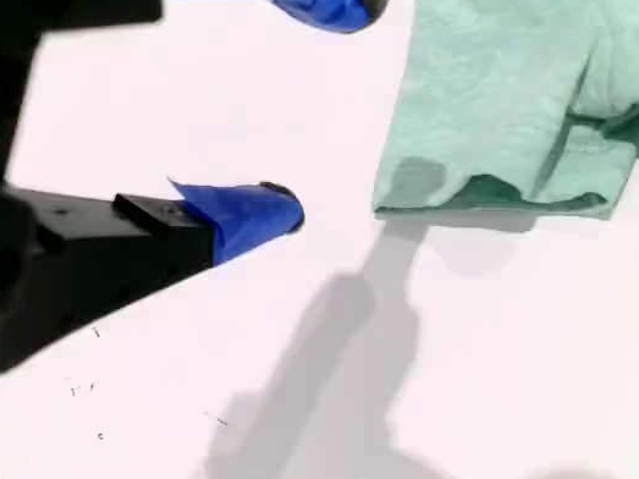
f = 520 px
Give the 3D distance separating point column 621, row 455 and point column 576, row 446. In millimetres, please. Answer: 9 millimeters
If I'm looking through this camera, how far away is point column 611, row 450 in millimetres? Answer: 112 millimeters
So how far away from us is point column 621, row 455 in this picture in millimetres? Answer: 110 millimeters
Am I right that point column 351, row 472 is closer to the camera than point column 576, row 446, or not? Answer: no
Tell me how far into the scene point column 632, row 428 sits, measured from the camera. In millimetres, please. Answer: 110 millimeters
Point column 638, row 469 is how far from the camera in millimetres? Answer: 108 millimeters
